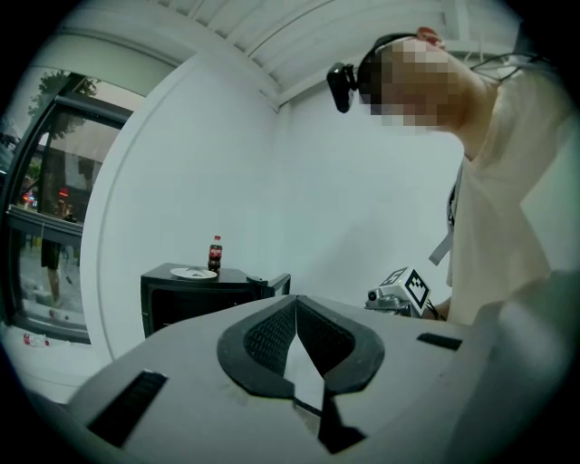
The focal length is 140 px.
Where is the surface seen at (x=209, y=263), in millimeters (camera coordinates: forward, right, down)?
(560, -378, 145)

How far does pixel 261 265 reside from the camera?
3.112 ft

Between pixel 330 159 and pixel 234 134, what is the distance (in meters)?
0.71

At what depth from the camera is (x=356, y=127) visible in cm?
72.3

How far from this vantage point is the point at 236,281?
0.43m

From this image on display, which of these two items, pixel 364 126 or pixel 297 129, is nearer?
pixel 364 126

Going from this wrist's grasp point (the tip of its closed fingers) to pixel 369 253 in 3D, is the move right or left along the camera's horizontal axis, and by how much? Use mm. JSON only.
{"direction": "right", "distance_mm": 350}

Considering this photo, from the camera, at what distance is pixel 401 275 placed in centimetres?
19.3

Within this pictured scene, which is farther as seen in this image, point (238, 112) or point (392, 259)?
point (238, 112)

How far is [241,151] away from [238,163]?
0.11 metres

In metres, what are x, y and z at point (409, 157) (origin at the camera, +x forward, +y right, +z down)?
(0.526, 0.599, -0.384)

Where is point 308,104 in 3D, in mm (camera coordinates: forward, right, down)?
(1035, 152, -1228)

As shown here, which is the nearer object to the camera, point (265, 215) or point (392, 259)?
point (392, 259)

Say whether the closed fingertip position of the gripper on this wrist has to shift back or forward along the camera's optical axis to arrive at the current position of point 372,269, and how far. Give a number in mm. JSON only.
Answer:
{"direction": "forward", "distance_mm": 454}

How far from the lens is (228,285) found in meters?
0.39

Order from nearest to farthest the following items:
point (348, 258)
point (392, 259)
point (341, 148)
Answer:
point (392, 259), point (348, 258), point (341, 148)

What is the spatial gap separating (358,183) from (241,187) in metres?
0.74

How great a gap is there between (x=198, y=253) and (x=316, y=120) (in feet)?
4.22

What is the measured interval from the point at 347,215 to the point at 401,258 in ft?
1.08

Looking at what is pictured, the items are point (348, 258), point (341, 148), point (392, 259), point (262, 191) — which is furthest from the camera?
point (262, 191)

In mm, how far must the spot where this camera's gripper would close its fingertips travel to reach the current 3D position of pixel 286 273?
746

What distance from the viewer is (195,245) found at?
0.65 m

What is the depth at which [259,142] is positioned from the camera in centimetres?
101.4

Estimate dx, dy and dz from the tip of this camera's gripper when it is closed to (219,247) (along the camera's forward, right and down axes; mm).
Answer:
(477, -346, 22)

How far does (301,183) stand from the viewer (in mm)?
892

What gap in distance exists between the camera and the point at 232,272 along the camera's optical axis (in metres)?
0.60

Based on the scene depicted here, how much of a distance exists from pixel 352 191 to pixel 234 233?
0.74 meters
